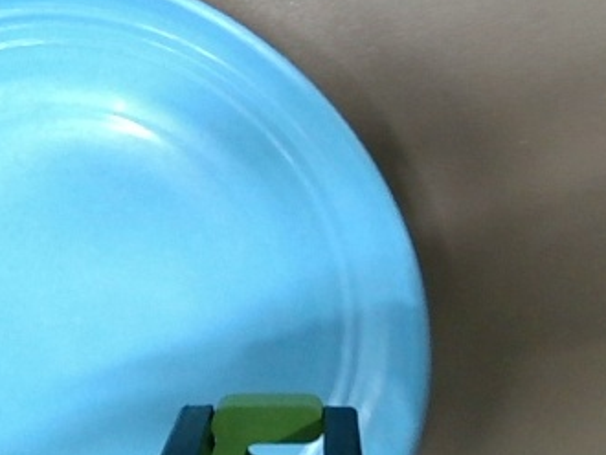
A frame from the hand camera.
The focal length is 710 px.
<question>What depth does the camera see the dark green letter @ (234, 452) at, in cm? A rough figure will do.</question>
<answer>Close to 15 centimeters.</answer>
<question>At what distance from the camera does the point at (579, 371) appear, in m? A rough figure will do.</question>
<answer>Somewhere near 0.20 meters.</answer>
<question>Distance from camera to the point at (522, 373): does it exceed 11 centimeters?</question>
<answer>yep</answer>
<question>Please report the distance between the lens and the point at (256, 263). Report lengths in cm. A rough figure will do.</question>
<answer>Roughly 19 centimeters from the viewpoint.</answer>
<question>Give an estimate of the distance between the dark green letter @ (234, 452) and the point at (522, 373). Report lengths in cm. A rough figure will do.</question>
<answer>The distance is about 9 centimeters.</answer>
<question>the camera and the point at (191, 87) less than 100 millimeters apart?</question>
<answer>nope</answer>
